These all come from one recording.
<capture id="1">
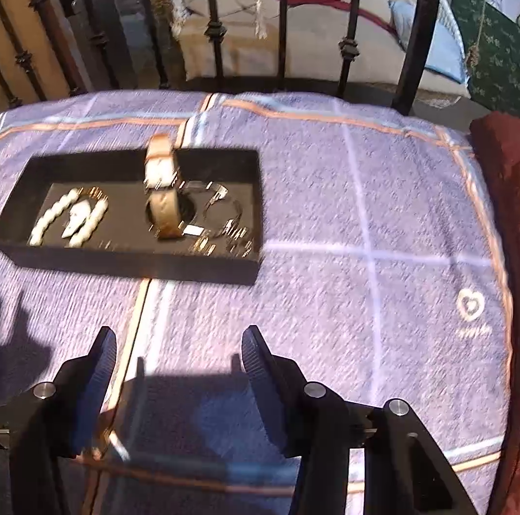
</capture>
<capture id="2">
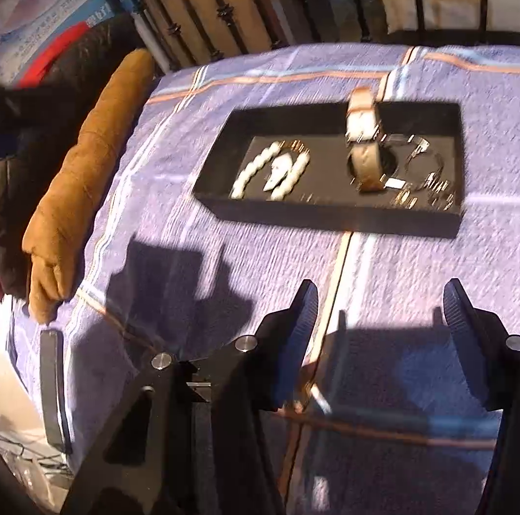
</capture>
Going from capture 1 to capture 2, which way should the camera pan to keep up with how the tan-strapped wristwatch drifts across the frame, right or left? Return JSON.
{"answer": "right"}
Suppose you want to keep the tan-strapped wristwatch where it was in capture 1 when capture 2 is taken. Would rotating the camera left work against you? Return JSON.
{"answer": "yes"}
